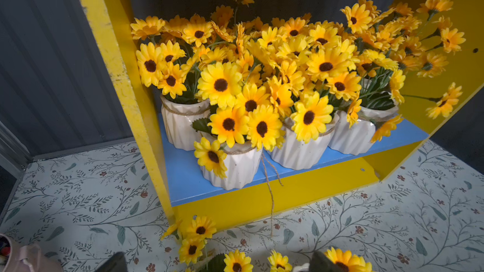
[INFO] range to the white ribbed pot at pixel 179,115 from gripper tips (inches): 8.3
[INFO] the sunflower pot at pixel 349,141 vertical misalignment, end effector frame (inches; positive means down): 1.1
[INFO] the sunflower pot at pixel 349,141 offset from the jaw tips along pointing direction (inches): 8.3
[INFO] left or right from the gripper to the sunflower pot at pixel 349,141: right
